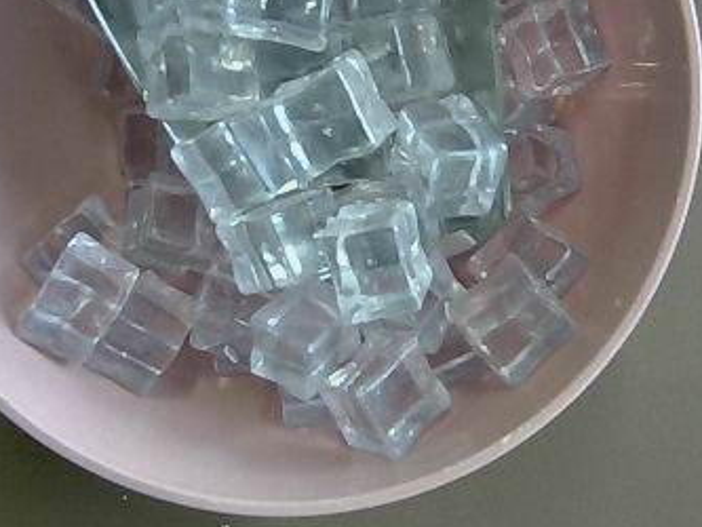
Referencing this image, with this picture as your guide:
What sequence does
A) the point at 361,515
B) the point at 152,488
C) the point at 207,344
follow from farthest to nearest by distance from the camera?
the point at 361,515, the point at 207,344, the point at 152,488

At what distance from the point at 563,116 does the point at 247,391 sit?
12.6cm

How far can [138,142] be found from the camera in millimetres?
299

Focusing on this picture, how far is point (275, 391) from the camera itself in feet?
0.962

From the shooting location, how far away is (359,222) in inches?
9.49

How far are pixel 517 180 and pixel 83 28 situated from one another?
140 mm

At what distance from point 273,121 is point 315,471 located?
9.1 cm

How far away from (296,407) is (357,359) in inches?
1.28

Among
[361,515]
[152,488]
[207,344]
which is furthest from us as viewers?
[361,515]

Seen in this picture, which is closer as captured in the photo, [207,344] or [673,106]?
[673,106]

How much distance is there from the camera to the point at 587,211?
0.916 feet

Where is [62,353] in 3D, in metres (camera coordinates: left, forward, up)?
(0.077, 0.264, -0.024)

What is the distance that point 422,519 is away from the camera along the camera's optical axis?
330mm

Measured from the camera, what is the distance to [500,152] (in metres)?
0.237

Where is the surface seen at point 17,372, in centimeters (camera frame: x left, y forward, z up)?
(8.3, 24.8, -2.7)

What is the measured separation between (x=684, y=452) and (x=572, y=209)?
102mm

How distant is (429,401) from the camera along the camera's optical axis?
0.257 m

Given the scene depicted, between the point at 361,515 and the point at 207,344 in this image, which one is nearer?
the point at 207,344

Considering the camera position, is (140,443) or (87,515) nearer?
(140,443)

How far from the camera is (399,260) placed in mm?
236

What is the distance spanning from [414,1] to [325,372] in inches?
3.84

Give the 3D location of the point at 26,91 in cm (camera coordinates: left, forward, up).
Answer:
(9.5, 28.7, 5.0)

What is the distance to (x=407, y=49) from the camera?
9.49 inches
